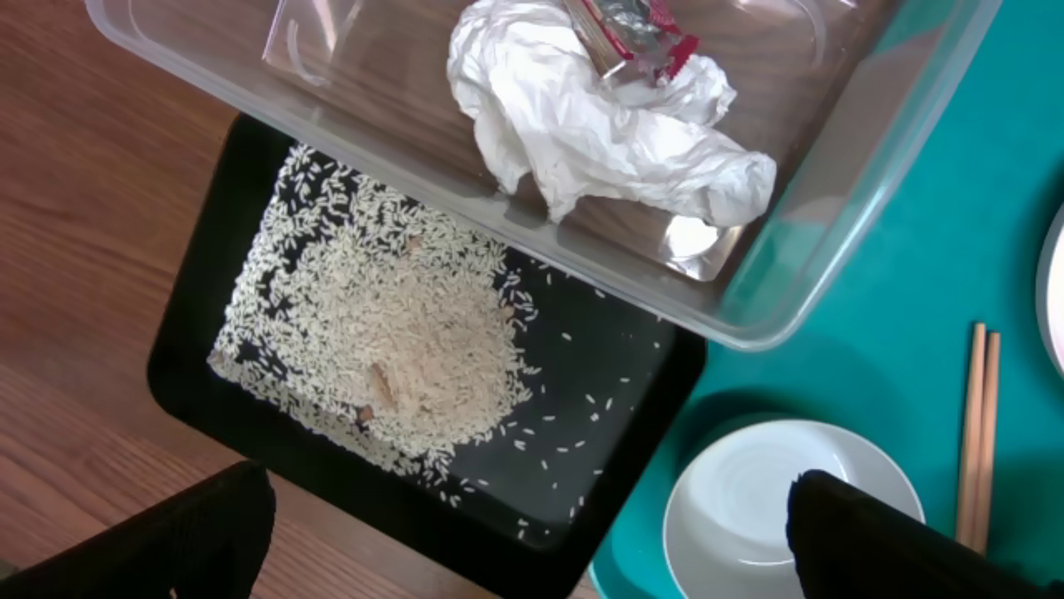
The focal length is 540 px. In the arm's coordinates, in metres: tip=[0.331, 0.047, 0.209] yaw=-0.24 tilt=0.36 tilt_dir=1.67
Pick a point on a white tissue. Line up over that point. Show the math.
White tissue: at (625, 143)
Spot straight below the gripper: (579, 315)
Error right in the image ≈ 0.021 m
Error up in the image ≈ 0.086 m
Image right, in the arm's axes = (cos(yaw), sin(yaw)) = (cos(-0.24), sin(-0.24)) = (0.971, -0.238)
Image up, in the arm's axes = (-sin(yaw), cos(yaw)) = (0.238, 0.971)
Move = error right × image right + error up × image up = 0.021 × (0.971, -0.238) + 0.086 × (0.238, 0.971) = (0.041, 0.079) m
Goal = tip + move = (0.331, 0.047) + (0.041, 0.079) = (0.372, 0.126) m
Length of the move = √(0.041² + 0.079²) = 0.089 m
Lined up before moving (within 0.02 m)? 0.089 ≥ 0.02, so no
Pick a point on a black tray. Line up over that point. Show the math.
Black tray: at (534, 566)
Spot straight below the gripper: (579, 315)
Error right in the image ≈ -0.023 m
Error up in the image ≈ -0.153 m
Image right, in the arm's axes = (cos(yaw), sin(yaw)) = (cos(-0.24), sin(-0.24)) = (0.971, -0.238)
Image up, in the arm's axes = (-sin(yaw), cos(yaw)) = (0.238, 0.971)
Move = error right × image right + error up × image up = -0.023 × (0.971, -0.238) + (-0.153) × (0.238, 0.971) = (-0.059, -0.143) m
Goal = tip + move = (0.331, 0.047) + (-0.059, -0.143) = (0.272, -0.096) m
Length of the move = √((-0.059)² + (-0.143)²) = 0.155 m
Lined up before moving (within 0.02 m)? 0.155 ≥ 0.02, so no
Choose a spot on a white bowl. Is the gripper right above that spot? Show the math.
White bowl: at (729, 558)
Spot straight below the gripper: (579, 315)
Error right in the image ≈ 0.090 m
Error up in the image ≈ -0.139 m
Image right, in the arm's axes = (cos(yaw), sin(yaw)) = (cos(-0.24), sin(-0.24)) = (0.971, -0.238)
Image up, in the arm's axes = (-sin(yaw), cos(yaw)) = (0.238, 0.971)
Move = error right × image right + error up × image up = 0.090 × (0.971, -0.238) + (-0.139) × (0.238, 0.971) = (0.054, -0.156) m
Goal = tip + move = (0.331, 0.047) + (0.054, -0.156) = (0.385, -0.109) m
Length of the move = √(0.054² + (-0.156)²) = 0.165 m
Lined up (within 0.02 m)? 0.165 ≥ 0.02, so no
